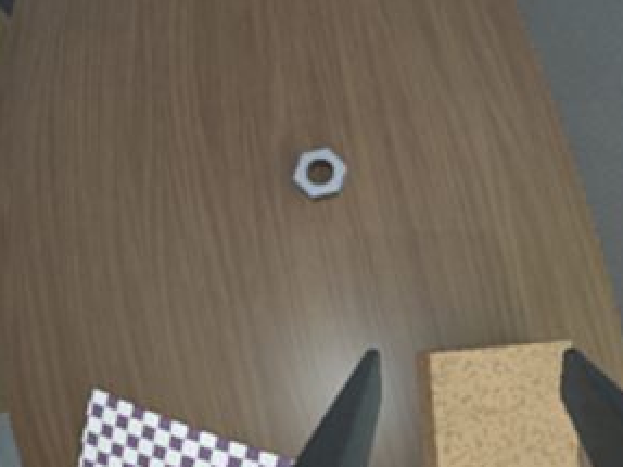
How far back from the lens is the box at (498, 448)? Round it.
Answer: Roughly 24 cm from the viewpoint.
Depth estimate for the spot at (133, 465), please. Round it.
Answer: The depth is 31 cm.
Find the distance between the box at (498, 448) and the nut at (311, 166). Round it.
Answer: Close to 23 cm.
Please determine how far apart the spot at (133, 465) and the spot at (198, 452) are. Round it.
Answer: approx 5 cm
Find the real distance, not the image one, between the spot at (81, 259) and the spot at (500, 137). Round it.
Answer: I get 34 cm.
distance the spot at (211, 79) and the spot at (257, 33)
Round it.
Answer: approx 5 cm
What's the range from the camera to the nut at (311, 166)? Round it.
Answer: Estimated at 34 cm.
